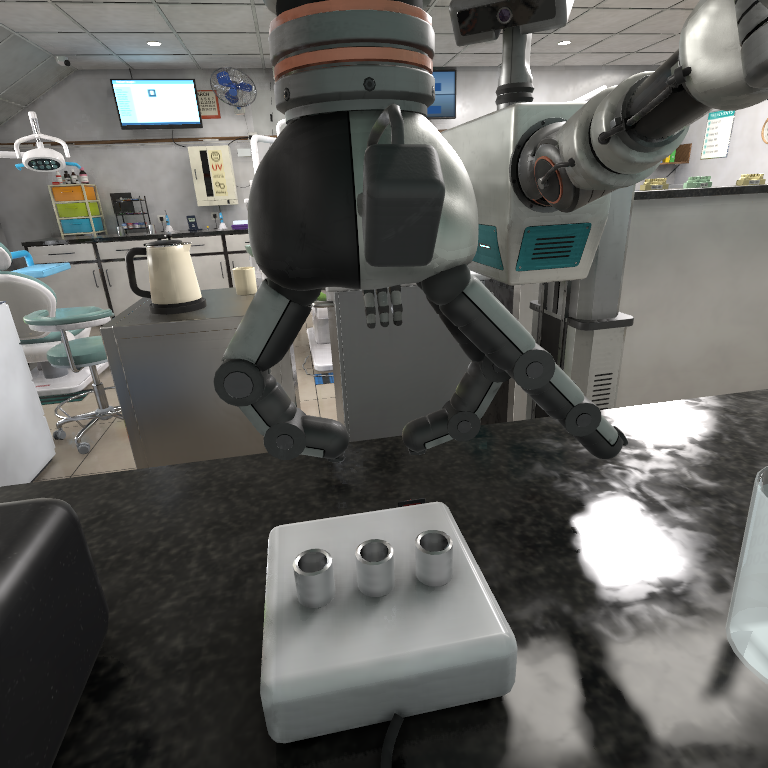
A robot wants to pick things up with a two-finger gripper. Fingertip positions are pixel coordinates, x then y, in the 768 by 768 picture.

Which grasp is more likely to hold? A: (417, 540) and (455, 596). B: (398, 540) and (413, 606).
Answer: A

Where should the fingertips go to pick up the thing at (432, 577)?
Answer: [[403, 554], [467, 561]]

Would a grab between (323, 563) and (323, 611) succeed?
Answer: Yes

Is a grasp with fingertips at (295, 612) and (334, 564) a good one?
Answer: Yes

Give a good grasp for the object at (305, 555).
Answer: [[292, 609], [337, 566]]

